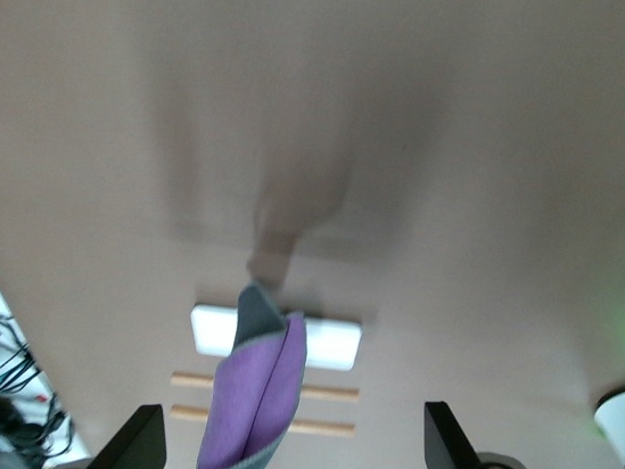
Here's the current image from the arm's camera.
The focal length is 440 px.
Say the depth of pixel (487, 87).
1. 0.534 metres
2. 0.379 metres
2
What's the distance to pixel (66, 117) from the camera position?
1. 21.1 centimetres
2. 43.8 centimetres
2
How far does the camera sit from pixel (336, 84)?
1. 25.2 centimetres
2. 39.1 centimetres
2
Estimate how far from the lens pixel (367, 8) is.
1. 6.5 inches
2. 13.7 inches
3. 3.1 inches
2
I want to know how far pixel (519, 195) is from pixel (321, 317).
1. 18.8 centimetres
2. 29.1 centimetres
2
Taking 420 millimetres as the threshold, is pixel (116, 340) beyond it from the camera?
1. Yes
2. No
1
